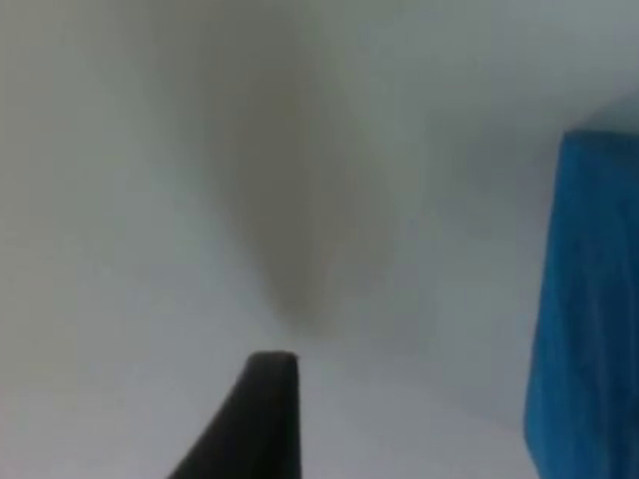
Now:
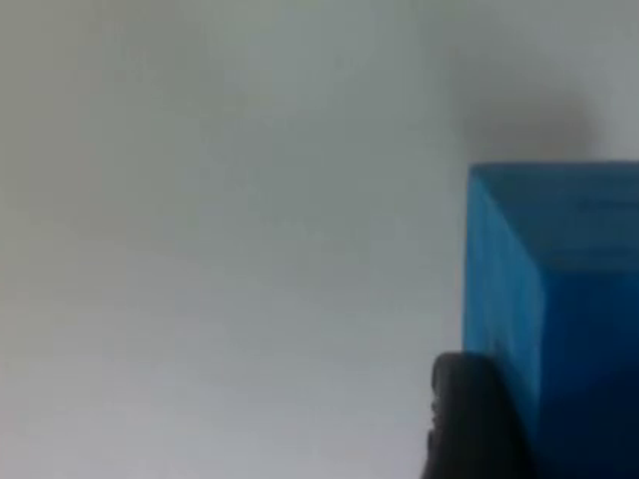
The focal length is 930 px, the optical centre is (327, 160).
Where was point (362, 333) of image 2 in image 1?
[379, 393]
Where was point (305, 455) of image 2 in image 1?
out of view
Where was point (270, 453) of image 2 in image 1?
out of view
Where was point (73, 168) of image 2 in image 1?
out of view
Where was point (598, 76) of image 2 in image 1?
out of view
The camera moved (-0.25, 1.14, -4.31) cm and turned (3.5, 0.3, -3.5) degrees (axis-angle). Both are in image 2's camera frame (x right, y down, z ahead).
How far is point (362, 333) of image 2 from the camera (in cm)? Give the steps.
In image 1: (379, 393)
Lens distortion: small
Without the rotation = (379, 393) rotated by (-3.5, -0.3, 3.5) degrees = (359, 457)
Disparity in y = 457 - 333 = 124 px
Pixels from centre = 457 - 160 = 297 px
Depth = (focal length × move down - pixels from centre × move ahead) / disparity = (930 × 1.14 - 297 × (-4.31)) / 124 = (1060.2 - (-1280.07)) / 124 = 2340.27 / 124 = 18.9 cm
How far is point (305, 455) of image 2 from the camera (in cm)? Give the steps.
In image 1: out of view, so can't triangulate
Estimated depth ≈ 19.4 cm
